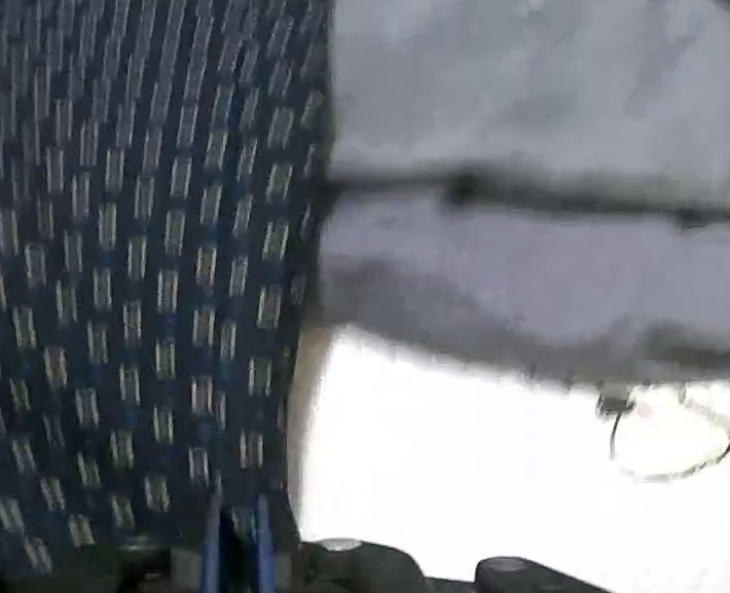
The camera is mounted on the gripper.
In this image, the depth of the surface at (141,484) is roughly 17.0 cm.
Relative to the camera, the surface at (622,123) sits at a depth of 23.4 cm.
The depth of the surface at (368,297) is 20.6 cm.
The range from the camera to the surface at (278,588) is 9.2 cm.
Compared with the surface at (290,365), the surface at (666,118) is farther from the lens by 4.8 cm.
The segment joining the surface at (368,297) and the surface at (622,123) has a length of 10.4 cm.
